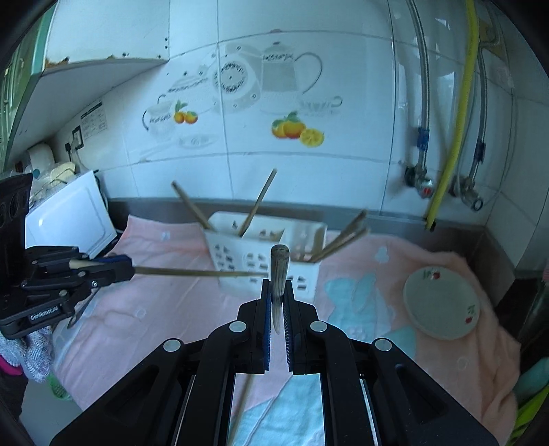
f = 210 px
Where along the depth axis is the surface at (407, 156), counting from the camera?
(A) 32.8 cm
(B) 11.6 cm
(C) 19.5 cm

A

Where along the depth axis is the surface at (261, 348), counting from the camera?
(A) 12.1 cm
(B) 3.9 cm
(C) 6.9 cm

C

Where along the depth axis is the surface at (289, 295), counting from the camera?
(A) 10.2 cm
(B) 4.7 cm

A

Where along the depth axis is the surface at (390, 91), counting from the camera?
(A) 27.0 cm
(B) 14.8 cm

A

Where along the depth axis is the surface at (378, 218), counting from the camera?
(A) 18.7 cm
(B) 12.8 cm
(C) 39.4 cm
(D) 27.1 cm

C

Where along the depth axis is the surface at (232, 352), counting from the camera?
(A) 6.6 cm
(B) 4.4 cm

A

